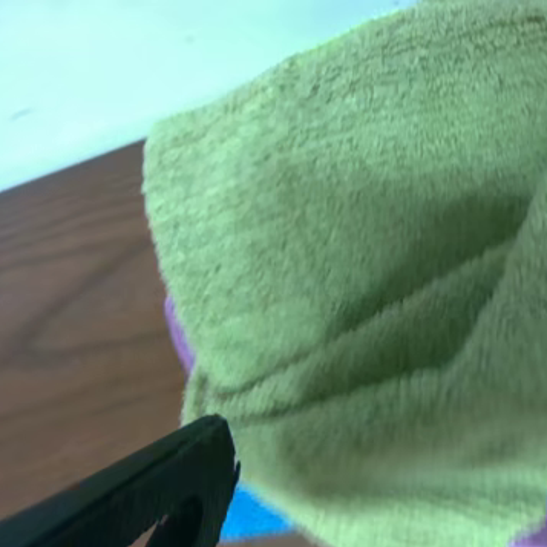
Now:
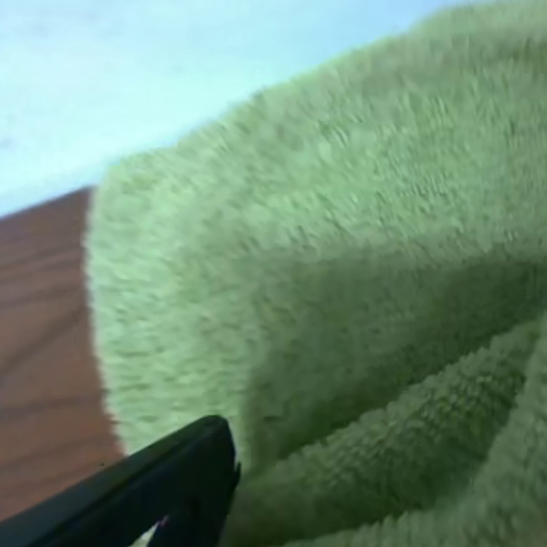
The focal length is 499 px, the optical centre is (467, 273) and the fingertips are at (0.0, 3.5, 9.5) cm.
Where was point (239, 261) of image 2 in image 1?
[285, 193]
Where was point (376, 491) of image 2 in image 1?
[394, 363]
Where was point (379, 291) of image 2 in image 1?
[395, 217]
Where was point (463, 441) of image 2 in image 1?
[460, 323]
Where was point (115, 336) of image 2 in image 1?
[177, 262]
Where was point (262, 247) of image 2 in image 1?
[303, 181]
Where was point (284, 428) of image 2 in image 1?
[321, 324]
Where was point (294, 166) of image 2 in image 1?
[328, 115]
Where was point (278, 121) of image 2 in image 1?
[310, 80]
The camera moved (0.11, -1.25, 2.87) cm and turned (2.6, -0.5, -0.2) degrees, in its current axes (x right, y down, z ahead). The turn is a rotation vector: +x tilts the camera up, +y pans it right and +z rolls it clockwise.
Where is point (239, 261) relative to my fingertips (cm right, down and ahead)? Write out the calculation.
In image 1: (285, 193)
Lens distortion: small
Without the rotation = (285, 193) rotated by (-2.6, 0.5, 0.2) degrees = (291, 216)
Disparity in x = 291 - 239 = 52 px
Pixels from centre = 291 - 467 = -176 px
Depth = (focal length * move right - pixels from centre * move ahead) / disparity = (499 * 0.11 - (-176) * 2.87) / 52 = (54.89 - (-505.12)) / 52 = 560.01 / 52 = 10.8 cm
Right of the camera = (x - centre x) * depth / focal length = (239 - 467) * 10.8 / 499 = -4.9 cm
Down from the camera = (y - centre y) * depth / focal length = (261 - 273) * 10.8 / 499 = -0.3 cm
From the fingertips = (right, down, depth) - fingertips = (-4.9, -0.3, 10.8) - (0.0, 3.5, 9.5) = (-4.9, -3.8, 1.3) cm
Between the fingers? no
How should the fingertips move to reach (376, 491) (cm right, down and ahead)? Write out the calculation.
In image 1: (394, 363)
Lens distortion: small
Without the rotation = (394, 363) rotated by (-2.6, 0.5, 0.2) degrees = (397, 386)
Disparity in y = 386 - 491 = -105 px
Pixels from centre = 386 - 273 = 113 px
Depth = (focal length * move down - pixels from centre * move ahead) / disparity = (499 * (-1.25) - 113 * 2.87) / (-105) = (-623.75 - 324.31) / (-105) = -948.06 / (-105) = 9.0 cm
Right of the camera = (x - centre x) * depth / focal length = (376 - 467) * 9.0 / 499 = -1.6 cm
Down from the camera = (y - centre y) * depth / focal length = (491 - 273) * 9.0 / 499 = 3.9 cm
From the fingertips = (right, down, depth) - fingertips = (-1.6, 3.9, 9.0) - (0.0, 3.5, 9.5) = (-1.6, 0.4, -0.5) cm
Between the fingers? yes
